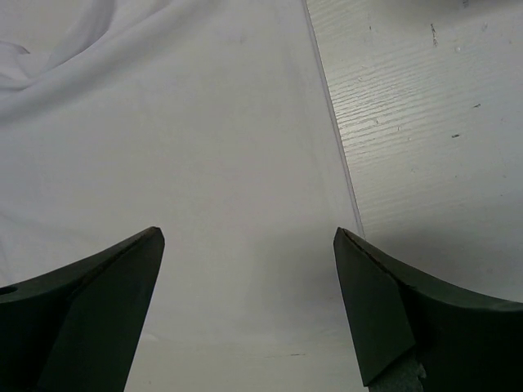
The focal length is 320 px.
In the direction the gripper is pointing, how far off is the white cloth near x=163, y=140? Answer: 15.0 centimetres.
distance left right from fingers to the white cloth near x=163, y=140? Answer: Left 8.7 centimetres.
